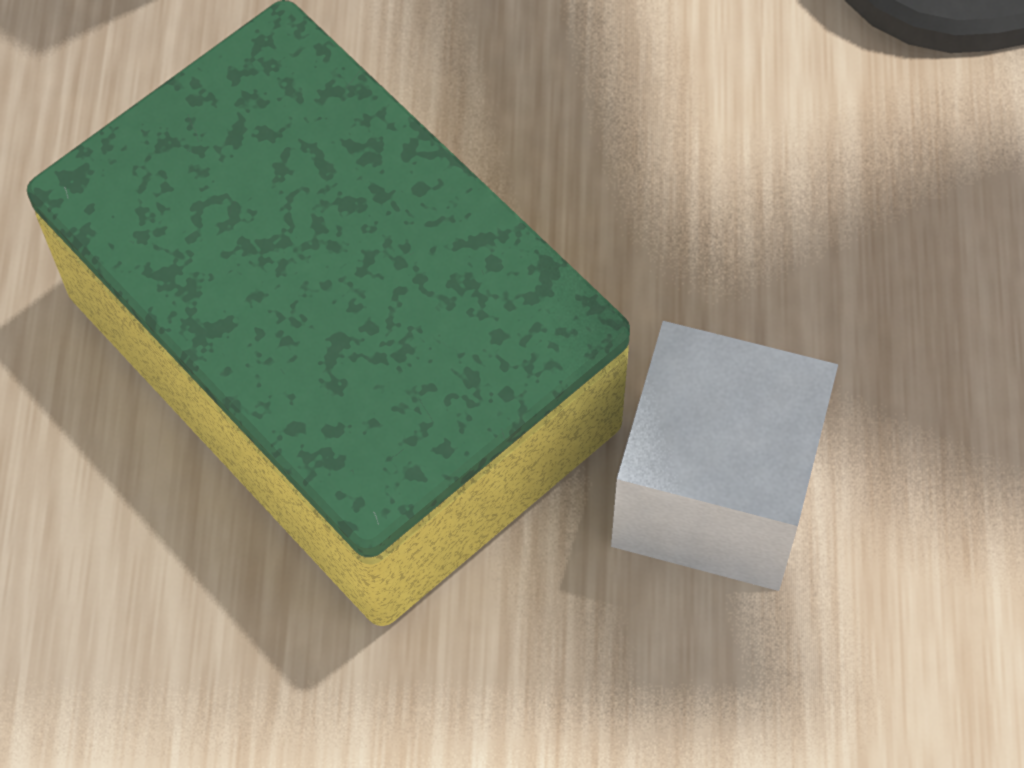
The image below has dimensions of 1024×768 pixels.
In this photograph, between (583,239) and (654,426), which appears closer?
(654,426)

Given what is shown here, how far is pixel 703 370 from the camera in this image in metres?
0.359

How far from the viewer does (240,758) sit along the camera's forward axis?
0.362m

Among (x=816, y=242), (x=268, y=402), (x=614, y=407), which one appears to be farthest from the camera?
(x=816, y=242)

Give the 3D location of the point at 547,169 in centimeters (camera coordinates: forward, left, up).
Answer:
(41.0, -0.7, 4.0)

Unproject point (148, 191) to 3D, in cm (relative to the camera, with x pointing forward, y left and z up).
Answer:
(36.4, 6.0, 3.2)

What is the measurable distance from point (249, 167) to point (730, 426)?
90 mm

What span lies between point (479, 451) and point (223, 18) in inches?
4.98

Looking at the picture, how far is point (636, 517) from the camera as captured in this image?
363 millimetres

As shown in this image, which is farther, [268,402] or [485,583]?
[485,583]

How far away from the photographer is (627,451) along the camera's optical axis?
35.3 cm

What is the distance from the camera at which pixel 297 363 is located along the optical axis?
35.0 centimetres

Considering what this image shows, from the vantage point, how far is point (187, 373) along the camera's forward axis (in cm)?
35.8

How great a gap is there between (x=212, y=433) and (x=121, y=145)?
0.051 m

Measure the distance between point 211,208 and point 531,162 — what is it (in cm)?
7.3

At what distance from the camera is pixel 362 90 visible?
37.2 centimetres

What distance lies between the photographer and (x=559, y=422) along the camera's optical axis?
358 millimetres
